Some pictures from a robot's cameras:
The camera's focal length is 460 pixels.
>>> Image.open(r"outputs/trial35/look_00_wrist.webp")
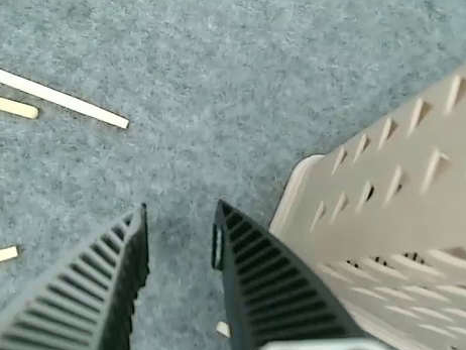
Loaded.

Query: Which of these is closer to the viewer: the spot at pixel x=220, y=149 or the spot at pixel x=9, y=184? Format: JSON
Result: {"value": "spot at pixel x=9, y=184"}
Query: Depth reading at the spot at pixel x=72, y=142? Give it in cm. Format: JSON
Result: {"value_cm": 18.7}
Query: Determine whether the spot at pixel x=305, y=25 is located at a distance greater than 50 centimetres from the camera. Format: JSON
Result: {"value": false}
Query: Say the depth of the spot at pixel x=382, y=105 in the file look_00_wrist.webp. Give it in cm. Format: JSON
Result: {"value_cm": 23.2}
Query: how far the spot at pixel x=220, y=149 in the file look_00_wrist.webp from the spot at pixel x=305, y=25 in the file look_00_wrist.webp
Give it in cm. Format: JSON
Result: {"value_cm": 7.6}
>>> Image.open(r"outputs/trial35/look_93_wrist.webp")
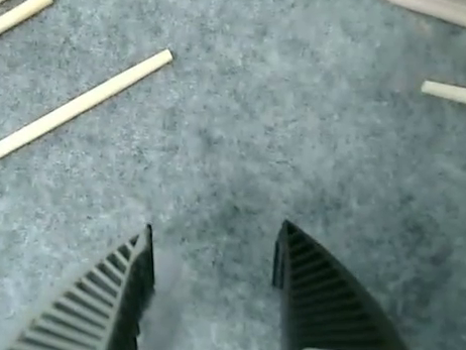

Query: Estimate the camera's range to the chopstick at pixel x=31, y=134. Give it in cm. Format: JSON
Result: {"value_cm": 15.6}
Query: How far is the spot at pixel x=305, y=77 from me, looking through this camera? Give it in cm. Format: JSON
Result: {"value_cm": 16.2}
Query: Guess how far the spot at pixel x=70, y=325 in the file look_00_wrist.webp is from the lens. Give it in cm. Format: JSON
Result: {"value_cm": 8.7}
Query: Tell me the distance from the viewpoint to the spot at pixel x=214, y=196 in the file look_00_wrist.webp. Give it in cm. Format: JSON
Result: {"value_cm": 20.2}
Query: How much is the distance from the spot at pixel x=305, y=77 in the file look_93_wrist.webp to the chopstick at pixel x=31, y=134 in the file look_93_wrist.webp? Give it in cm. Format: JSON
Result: {"value_cm": 9.8}
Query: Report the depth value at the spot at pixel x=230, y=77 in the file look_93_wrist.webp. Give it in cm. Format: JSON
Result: {"value_cm": 16.2}
